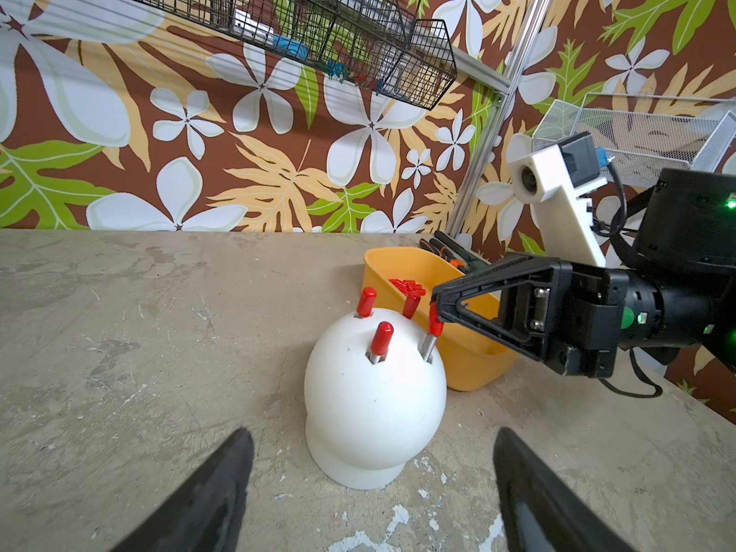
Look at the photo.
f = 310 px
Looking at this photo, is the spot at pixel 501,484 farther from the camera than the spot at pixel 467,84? no
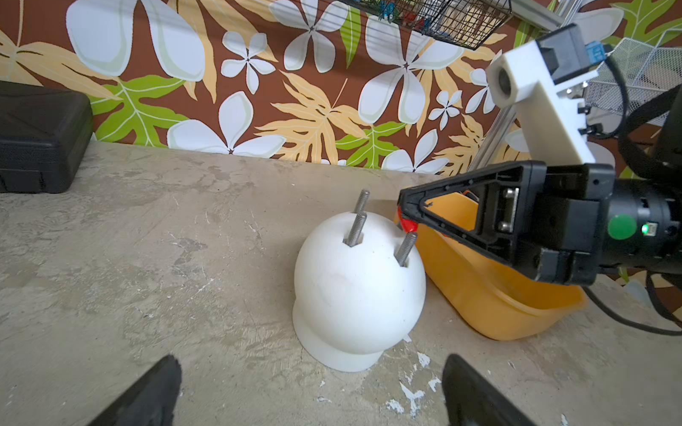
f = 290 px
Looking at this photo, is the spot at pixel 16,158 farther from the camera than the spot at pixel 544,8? no
